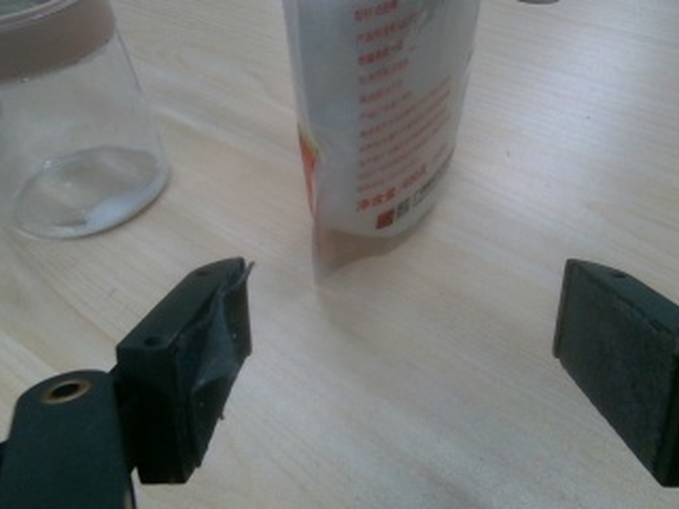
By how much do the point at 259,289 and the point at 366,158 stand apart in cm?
7.5

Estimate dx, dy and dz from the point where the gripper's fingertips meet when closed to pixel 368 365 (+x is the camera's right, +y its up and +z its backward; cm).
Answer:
(-0.3, -3.4, -5.4)

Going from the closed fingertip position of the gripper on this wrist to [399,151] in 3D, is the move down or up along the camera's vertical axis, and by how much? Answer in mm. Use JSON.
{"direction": "up", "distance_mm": 43}

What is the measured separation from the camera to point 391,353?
0.169 metres

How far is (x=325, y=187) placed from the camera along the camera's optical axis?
158mm

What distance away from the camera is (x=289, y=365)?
6.60 inches

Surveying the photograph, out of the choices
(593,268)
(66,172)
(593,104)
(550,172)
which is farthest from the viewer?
(593,104)

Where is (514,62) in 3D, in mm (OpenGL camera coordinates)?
(121, 132, -312)

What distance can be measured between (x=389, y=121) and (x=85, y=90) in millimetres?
118

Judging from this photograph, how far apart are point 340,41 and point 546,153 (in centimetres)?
16.4

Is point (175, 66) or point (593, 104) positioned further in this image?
point (175, 66)

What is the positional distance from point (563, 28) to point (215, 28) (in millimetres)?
272

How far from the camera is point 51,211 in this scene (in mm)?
204

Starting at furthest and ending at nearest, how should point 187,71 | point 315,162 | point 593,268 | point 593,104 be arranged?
point 187,71 → point 593,104 → point 315,162 → point 593,268

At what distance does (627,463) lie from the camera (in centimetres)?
13.6

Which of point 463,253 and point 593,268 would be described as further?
point 463,253

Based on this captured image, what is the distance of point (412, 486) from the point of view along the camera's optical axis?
0.449ft

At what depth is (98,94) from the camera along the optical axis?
0.603 feet

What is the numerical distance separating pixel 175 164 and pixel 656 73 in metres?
0.311

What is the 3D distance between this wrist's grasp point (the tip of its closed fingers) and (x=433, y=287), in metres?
0.080

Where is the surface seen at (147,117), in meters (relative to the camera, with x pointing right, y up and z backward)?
(-0.090, 0.065, -0.221)

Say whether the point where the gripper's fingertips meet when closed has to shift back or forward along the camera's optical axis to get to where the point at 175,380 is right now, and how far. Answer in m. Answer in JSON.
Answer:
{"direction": "back", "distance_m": 0.045}

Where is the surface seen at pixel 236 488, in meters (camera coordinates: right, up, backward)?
(-0.031, -0.071, -0.140)

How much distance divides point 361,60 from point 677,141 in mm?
215

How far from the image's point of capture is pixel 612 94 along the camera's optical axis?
0.914 ft

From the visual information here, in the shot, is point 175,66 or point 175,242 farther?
point 175,66

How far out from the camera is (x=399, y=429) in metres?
0.149
